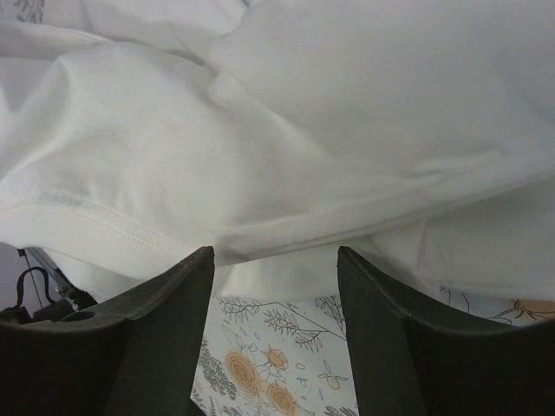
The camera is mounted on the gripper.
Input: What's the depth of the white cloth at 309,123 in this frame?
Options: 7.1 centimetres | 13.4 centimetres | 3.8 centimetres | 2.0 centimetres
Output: 13.4 centimetres
